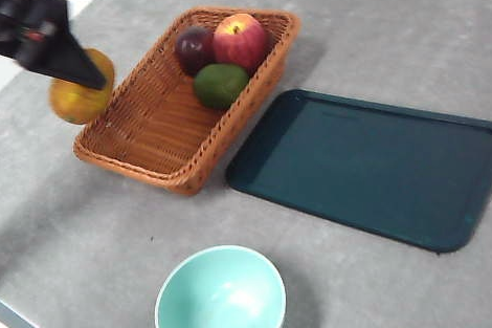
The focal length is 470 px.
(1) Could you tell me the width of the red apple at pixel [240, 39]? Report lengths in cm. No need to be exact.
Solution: 7 cm
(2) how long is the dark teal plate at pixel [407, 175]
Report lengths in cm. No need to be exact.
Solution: 27 cm
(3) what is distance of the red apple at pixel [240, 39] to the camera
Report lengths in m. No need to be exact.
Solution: 0.58 m
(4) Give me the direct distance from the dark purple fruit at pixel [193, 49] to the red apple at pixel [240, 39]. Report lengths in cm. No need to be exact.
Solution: 7 cm
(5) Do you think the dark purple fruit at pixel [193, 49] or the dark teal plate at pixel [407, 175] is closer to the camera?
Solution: the dark teal plate
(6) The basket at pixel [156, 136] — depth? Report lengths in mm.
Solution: 631 mm
